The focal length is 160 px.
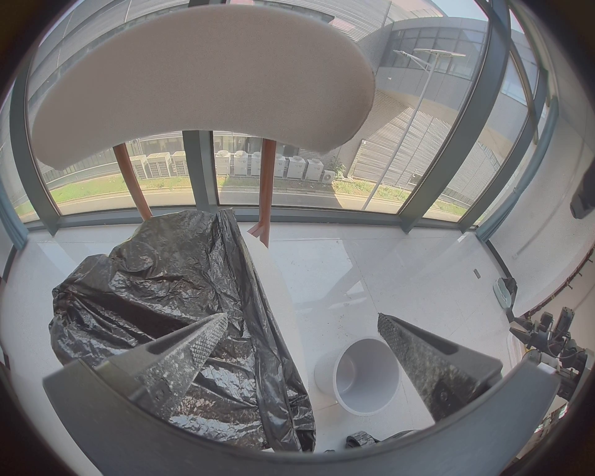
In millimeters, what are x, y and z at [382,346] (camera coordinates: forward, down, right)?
(397, 326, 258)

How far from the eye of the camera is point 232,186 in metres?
0.809

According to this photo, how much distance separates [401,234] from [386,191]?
40.1cm

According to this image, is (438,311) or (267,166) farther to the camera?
(438,311)

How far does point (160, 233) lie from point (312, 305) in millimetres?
635

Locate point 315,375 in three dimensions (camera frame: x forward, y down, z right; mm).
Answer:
(485, 502, 69)

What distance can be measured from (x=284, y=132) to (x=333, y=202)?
936mm

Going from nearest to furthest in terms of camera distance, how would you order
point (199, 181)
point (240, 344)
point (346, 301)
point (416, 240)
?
point (240, 344), point (199, 181), point (346, 301), point (416, 240)

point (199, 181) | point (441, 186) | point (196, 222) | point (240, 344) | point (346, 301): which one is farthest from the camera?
point (441, 186)

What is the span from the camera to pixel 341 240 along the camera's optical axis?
98.4 centimetres

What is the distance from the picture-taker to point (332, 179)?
2.981 feet

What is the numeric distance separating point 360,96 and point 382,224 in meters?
1.266

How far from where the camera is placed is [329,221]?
103.9cm

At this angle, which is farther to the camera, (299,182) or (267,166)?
(299,182)

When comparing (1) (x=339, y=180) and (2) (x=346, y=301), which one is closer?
(2) (x=346, y=301)

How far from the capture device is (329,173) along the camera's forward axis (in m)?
0.868

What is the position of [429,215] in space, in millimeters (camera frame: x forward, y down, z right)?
(1403, -245, 1403)

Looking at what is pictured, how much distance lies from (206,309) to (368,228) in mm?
1153

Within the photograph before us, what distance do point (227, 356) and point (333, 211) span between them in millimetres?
1014

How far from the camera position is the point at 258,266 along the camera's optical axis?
0.906ft

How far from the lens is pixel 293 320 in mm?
238

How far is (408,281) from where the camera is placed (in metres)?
0.888

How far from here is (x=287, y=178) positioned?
0.846 m
